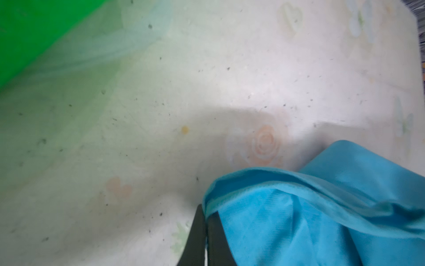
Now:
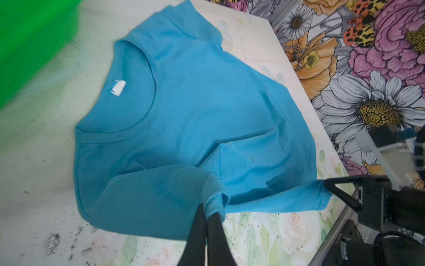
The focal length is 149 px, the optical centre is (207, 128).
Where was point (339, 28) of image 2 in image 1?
out of view
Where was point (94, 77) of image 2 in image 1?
[173, 64]
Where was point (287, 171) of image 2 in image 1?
out of view
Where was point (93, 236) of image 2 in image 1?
out of view
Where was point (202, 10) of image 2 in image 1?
out of view
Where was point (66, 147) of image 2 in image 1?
[94, 214]
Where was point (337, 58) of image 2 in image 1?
out of view
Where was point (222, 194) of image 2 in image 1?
moved
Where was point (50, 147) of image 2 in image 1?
[64, 213]
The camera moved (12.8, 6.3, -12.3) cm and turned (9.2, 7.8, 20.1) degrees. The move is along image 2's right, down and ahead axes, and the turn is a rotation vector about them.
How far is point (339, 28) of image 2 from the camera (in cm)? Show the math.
Match in image 1: out of view, so can't triangulate
Estimated depth ≈ 53.8 cm
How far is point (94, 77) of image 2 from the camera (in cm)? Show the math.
Match in image 1: (173, 64)
Lens distortion: small, but non-square pixels can throw off triangulation
Estimated depth ≈ 24.1 cm
